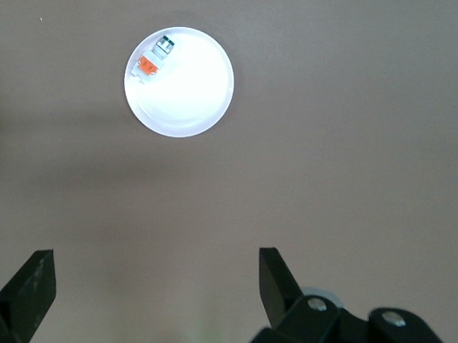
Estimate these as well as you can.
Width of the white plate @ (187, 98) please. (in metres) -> 0.183 metres
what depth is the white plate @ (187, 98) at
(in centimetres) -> 60.1 centimetres
